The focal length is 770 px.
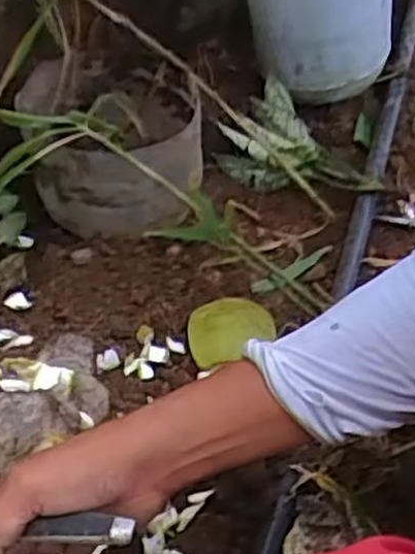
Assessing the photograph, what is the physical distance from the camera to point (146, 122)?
0.836 meters

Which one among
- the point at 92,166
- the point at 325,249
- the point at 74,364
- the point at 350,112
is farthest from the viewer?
the point at 350,112

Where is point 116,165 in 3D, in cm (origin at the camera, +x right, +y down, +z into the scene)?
(-8.1, -9.5, 70.6)

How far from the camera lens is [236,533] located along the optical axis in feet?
1.920

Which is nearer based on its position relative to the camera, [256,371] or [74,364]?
[256,371]

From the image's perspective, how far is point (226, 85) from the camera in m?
0.950

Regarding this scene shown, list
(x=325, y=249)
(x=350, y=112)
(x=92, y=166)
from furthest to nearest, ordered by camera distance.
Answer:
(x=350, y=112), (x=325, y=249), (x=92, y=166)

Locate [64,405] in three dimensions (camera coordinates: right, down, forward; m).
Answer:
(-0.105, 0.095, 0.555)

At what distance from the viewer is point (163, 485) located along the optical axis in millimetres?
409

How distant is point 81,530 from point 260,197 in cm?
52.1

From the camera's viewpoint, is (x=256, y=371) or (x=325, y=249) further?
(x=325, y=249)

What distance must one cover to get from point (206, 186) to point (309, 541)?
0.396 metres

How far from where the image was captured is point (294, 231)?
2.683 ft

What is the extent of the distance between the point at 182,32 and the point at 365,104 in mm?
256

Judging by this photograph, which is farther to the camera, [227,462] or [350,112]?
[350,112]

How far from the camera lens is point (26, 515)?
1.252ft

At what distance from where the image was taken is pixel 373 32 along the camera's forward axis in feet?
2.880

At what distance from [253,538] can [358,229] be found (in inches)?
13.89

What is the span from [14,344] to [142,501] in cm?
29.4

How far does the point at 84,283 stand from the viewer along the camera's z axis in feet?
2.382

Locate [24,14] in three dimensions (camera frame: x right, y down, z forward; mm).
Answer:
(-179, -250, 799)

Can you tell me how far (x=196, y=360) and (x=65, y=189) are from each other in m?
0.203

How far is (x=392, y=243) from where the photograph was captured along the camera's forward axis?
0.832m
